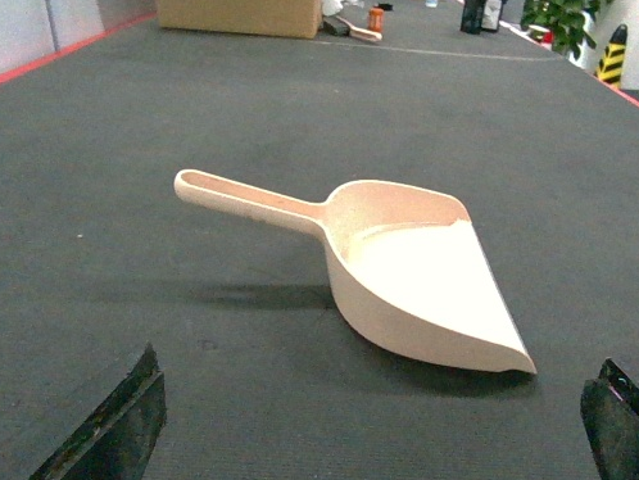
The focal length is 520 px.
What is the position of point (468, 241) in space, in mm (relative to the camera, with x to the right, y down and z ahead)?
(155, 2, 530)

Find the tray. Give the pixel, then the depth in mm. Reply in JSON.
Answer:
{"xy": [412, 272], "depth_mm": 479}

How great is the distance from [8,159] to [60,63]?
615 millimetres

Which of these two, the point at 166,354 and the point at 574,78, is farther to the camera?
the point at 574,78

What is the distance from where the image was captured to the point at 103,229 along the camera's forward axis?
21.40 inches

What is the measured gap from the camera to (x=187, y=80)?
1.127 metres

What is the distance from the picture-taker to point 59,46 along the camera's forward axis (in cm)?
122.8

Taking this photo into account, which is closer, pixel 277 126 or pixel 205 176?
pixel 205 176

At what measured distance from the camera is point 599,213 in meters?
0.610

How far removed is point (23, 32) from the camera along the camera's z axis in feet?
3.575

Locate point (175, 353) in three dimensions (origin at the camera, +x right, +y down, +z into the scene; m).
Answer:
(-0.108, 0.085, 0.390)

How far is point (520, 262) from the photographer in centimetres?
50.8

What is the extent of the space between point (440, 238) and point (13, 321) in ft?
1.292

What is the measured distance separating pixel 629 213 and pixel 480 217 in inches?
7.56

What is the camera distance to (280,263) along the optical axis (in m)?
0.497

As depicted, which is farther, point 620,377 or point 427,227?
point 427,227

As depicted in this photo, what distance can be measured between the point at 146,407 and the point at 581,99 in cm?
117.1

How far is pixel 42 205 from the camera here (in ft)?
1.910
